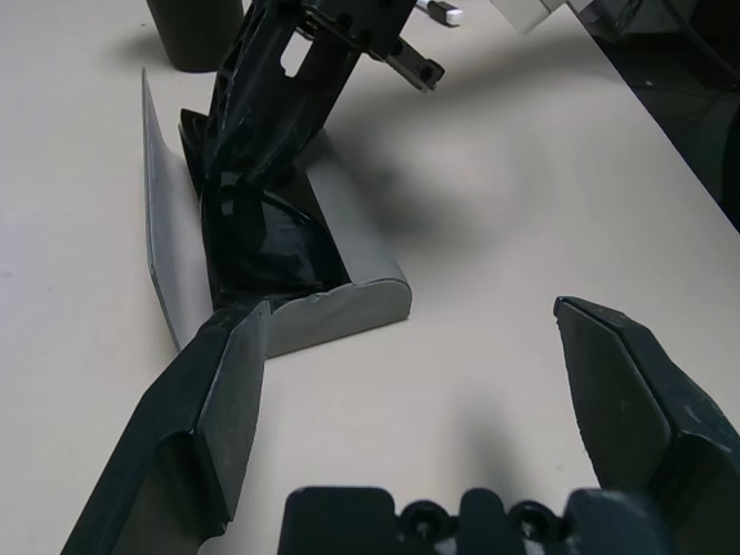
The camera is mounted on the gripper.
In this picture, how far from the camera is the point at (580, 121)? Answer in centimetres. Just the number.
28.9
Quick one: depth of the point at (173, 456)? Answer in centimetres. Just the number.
7.8
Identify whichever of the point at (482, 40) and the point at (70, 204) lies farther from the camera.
point at (482, 40)
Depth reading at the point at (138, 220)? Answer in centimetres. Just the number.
24.8
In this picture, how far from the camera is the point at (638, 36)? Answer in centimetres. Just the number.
266.7
